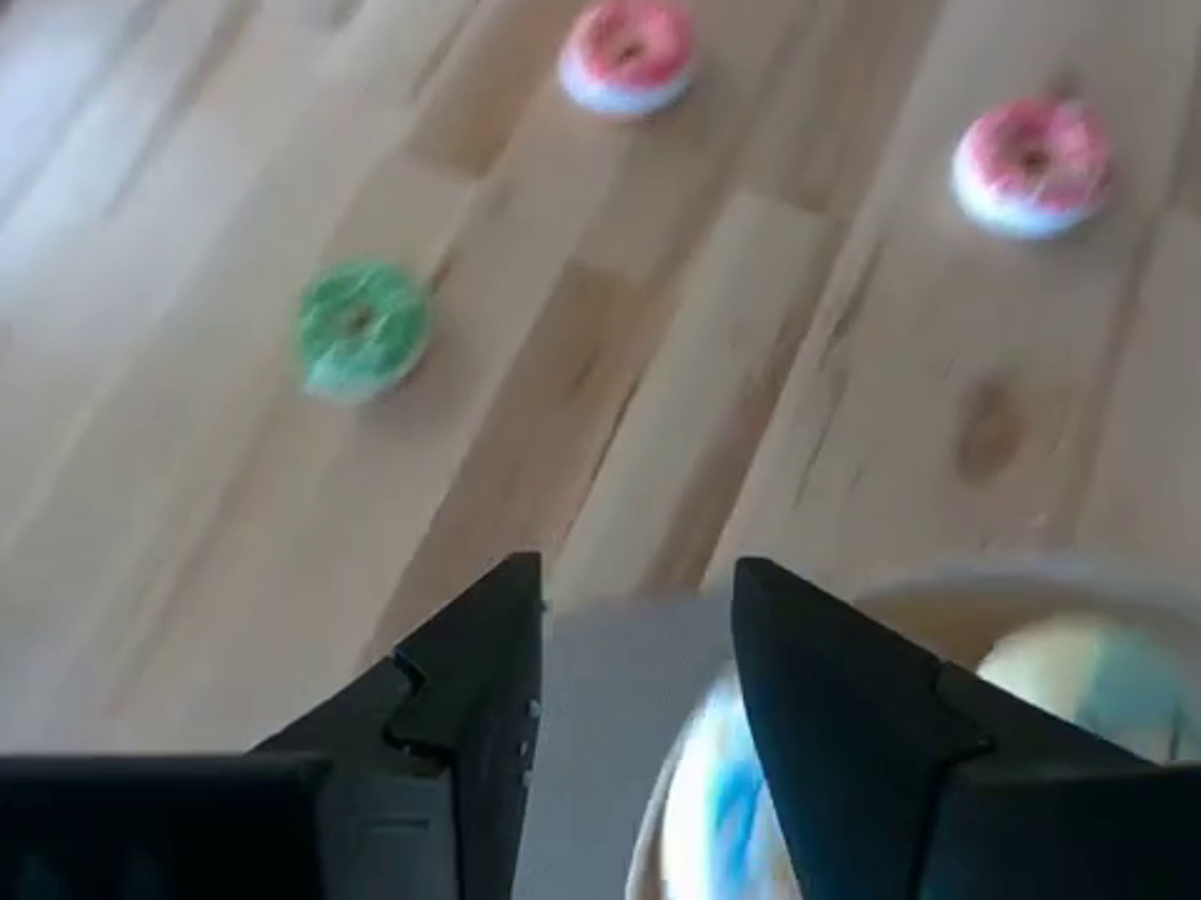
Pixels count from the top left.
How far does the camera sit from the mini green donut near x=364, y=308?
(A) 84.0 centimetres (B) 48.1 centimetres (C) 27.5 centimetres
(C)
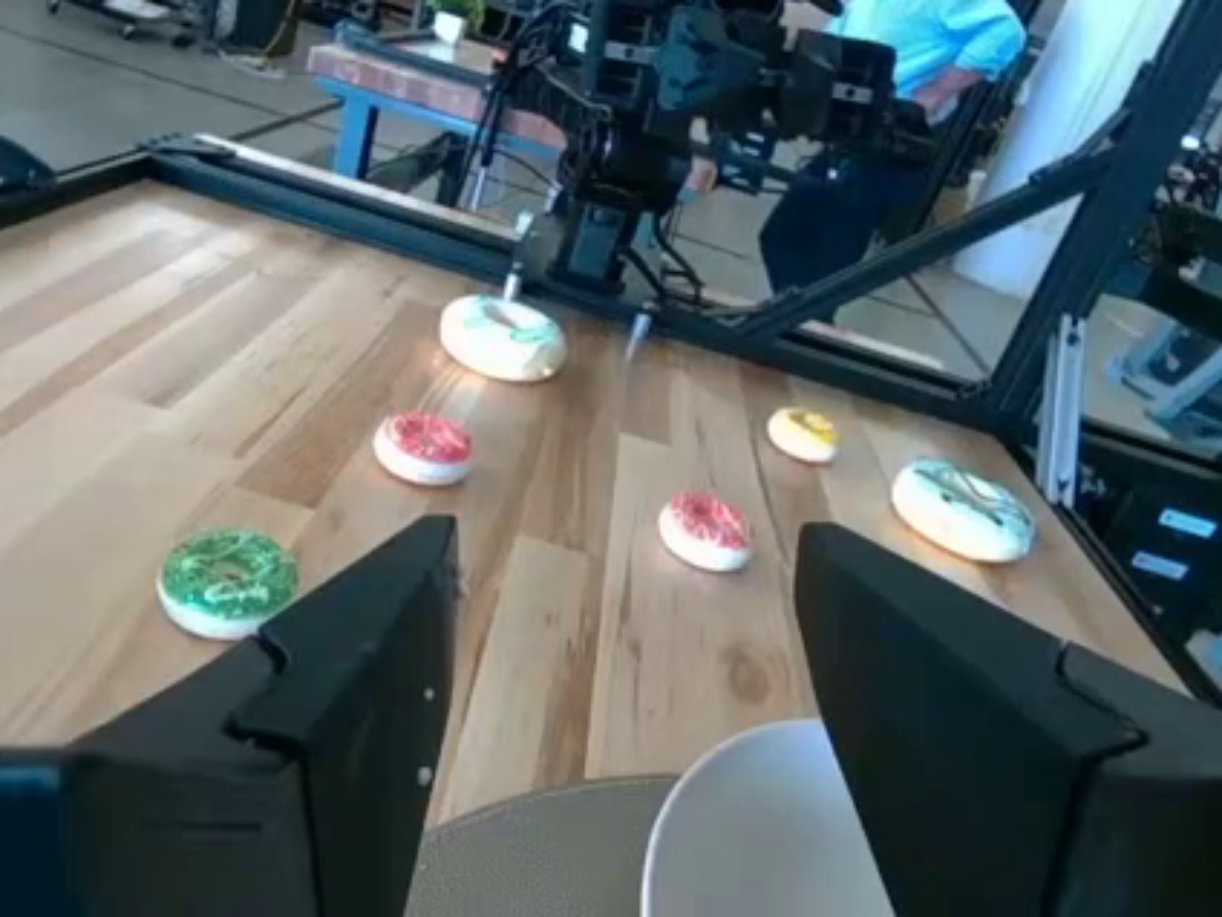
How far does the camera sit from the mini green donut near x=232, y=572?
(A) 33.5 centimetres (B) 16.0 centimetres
(A)
